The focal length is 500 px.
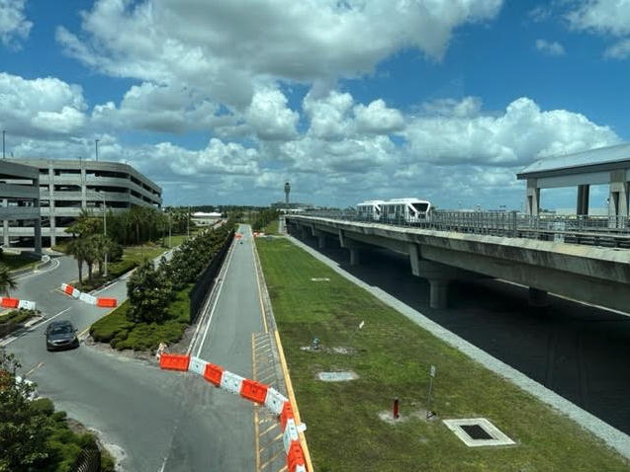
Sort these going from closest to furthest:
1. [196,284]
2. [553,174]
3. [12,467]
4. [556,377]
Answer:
[12,467] → [556,377] → [196,284] → [553,174]

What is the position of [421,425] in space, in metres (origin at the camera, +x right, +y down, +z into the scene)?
(4.11, 7.28, 19.27)

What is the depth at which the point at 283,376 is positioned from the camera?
2468 cm

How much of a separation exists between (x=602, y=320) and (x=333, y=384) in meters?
23.9

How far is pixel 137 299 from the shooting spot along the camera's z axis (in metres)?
34.6

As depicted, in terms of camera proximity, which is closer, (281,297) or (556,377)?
(556,377)

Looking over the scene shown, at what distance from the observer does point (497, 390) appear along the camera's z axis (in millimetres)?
23288

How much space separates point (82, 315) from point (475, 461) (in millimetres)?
33311

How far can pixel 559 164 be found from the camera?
61155mm

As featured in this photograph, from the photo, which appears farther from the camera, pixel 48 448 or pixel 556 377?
pixel 556 377

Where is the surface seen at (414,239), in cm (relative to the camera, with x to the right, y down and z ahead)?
(830, 30, 4163)

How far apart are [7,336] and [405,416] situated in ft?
90.0

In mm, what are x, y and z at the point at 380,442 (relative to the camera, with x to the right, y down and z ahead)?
(2300, 7303, 17657)

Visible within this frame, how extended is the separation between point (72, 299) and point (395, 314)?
1174 inches

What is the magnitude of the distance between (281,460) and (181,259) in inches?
1329

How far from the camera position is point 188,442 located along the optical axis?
17.8 metres

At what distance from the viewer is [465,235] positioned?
32353 millimetres

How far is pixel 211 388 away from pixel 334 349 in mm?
8745

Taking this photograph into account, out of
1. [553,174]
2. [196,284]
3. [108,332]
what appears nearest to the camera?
[108,332]

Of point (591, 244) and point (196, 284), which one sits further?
point (196, 284)

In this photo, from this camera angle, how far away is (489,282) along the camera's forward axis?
55361 millimetres

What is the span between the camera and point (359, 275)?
211 ft

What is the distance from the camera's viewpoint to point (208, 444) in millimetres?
17636
